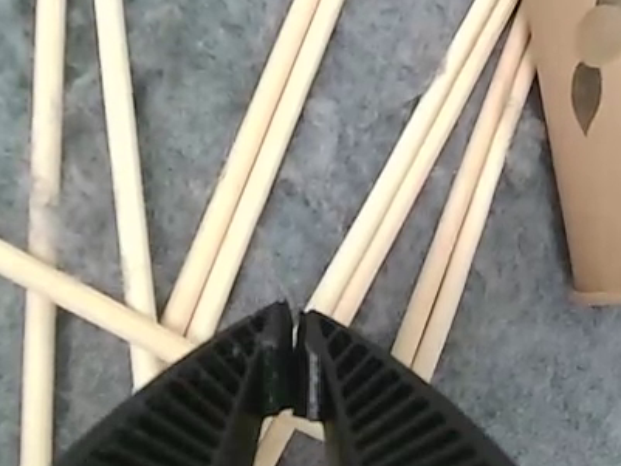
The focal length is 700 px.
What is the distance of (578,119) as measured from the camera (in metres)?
0.157

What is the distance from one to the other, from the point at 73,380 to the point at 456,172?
103 mm

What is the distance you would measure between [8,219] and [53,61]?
0.033 m

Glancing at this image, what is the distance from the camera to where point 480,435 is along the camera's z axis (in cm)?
9.6

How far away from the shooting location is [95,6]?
150 mm

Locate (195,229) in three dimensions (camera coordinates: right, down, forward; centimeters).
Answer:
(-2.5, -0.1, 15.5)

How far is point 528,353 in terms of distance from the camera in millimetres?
186

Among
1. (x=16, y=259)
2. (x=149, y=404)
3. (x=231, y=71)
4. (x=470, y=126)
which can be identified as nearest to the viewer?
(x=149, y=404)

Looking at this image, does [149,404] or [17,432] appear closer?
[149,404]

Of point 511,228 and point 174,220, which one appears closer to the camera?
point 174,220

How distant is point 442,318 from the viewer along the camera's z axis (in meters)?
0.172

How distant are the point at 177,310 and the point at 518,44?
116 mm

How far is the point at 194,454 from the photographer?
3.74 inches

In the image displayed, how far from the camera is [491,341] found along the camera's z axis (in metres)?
0.182

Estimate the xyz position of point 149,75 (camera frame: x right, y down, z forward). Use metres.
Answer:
(-0.035, -0.035, 0.154)

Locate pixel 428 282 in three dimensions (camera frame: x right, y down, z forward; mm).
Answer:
(29, 12, 172)

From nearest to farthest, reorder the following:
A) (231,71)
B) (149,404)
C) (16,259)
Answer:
(149,404), (16,259), (231,71)

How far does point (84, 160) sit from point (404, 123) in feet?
0.254

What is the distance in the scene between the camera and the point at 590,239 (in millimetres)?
160

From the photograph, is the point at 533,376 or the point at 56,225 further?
the point at 533,376

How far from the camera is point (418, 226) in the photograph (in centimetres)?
17.5

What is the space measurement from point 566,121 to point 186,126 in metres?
0.088
